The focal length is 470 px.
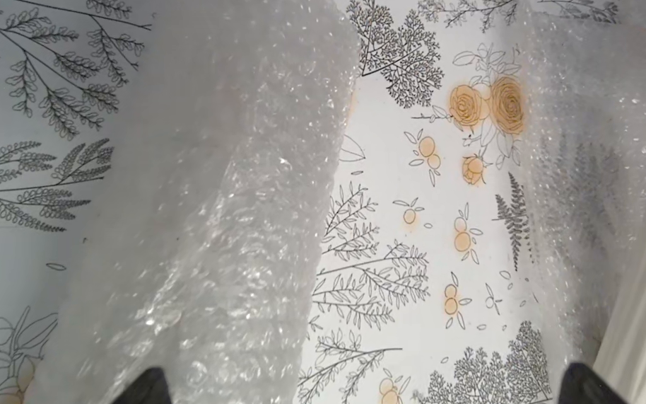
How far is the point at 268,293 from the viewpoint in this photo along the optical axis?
175 mm

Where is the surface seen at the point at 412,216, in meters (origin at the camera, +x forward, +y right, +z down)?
(0.289, 0.055, 0.007)

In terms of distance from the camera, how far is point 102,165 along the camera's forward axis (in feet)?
0.723

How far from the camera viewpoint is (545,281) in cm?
33.4

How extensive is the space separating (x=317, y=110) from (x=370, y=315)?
131mm

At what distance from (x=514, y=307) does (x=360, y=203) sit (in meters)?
0.131

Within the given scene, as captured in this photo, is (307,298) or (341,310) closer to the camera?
(307,298)

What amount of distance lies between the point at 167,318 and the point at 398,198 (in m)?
0.159

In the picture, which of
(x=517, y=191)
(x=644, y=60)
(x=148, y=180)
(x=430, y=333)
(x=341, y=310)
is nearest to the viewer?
(x=148, y=180)

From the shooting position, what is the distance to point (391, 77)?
0.929ft

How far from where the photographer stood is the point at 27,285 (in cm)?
21.1

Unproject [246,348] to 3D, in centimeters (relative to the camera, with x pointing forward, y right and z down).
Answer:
(17.0, -2.4, 4.4)

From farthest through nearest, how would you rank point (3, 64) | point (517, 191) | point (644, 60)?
1. point (644, 60)
2. point (517, 191)
3. point (3, 64)

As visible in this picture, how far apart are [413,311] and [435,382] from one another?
4.1cm

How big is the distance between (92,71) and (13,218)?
6.5cm

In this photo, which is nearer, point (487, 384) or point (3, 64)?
point (3, 64)

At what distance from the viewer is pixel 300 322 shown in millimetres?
190

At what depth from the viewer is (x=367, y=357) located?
0.276 metres

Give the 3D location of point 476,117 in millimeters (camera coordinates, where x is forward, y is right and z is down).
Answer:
(311, 105, -54)

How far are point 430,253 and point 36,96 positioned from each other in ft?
0.716

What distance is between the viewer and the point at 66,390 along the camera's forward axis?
16.1 centimetres

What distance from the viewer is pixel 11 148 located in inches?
8.10

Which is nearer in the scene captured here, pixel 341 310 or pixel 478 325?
pixel 341 310
